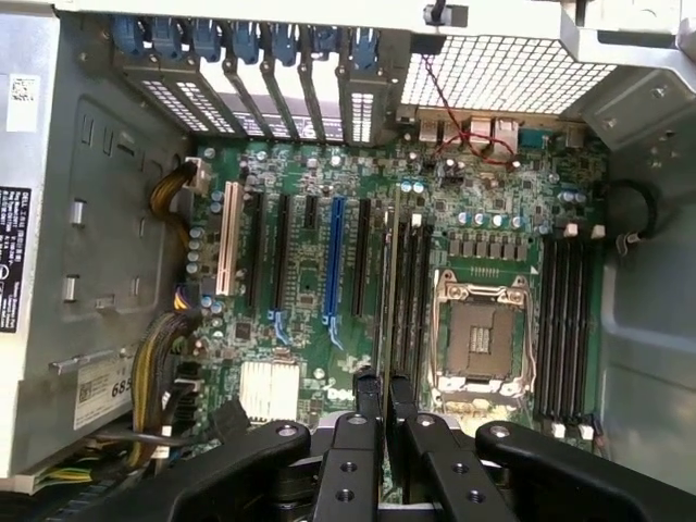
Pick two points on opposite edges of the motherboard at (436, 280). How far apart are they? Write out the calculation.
Real size ≈ 32.1 cm
Edges: (185, 273), (600, 286)
Size in pixels = sqrt((600 - 185)^2 + (286 - 273)^2) = 415 px
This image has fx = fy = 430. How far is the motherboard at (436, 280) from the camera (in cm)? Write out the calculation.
Depth = focal length * real size / size in pixels = 430 * 32.1 / 415 = 33.3 cm
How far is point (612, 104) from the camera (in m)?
0.252
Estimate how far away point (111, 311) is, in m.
0.251
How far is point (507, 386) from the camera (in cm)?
32.3
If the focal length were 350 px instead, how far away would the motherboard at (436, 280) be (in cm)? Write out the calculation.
Depth = focal length * real size / size in pixels = 350 * 32.1 / 415 = 27.1 cm
